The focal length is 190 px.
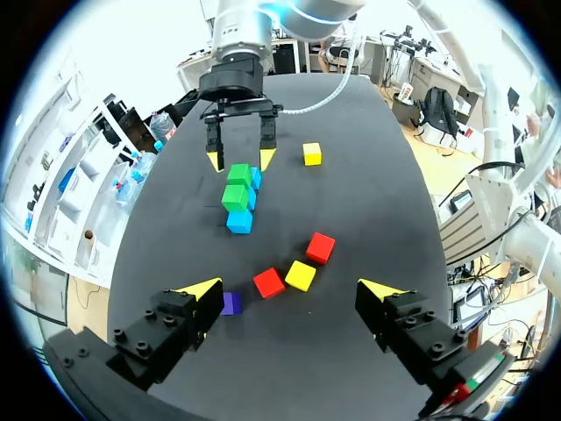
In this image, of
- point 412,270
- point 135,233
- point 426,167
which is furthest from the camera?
point 426,167

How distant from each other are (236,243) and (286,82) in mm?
606

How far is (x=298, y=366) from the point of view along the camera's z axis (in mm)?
187

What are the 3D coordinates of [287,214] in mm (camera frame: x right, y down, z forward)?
(-2, 0, 298)

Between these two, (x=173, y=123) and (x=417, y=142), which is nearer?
(x=417, y=142)

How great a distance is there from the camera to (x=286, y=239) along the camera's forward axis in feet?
0.91

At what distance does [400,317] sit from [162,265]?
0.36m

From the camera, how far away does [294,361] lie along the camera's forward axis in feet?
0.63

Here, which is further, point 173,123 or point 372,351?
point 173,123

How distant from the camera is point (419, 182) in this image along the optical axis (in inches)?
11.83

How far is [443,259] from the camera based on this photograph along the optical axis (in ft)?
0.74

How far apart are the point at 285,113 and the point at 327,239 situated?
0.37 meters

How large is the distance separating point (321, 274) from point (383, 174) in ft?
0.73

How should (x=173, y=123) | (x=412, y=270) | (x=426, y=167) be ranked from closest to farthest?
(x=412, y=270) → (x=426, y=167) → (x=173, y=123)

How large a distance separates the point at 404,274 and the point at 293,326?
180 millimetres

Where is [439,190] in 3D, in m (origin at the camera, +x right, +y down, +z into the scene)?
(1.199, -0.189, 1.100)

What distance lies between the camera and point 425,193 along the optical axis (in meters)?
0.29

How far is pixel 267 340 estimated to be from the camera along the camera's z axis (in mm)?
209

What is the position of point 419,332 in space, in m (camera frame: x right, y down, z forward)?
(0.049, 0.044, 0.045)

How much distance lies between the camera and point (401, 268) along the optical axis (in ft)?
0.77

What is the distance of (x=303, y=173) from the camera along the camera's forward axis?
33.5 cm

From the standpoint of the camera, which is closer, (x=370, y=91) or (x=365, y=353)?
(x=365, y=353)

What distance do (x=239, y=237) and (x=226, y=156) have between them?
0.20 meters
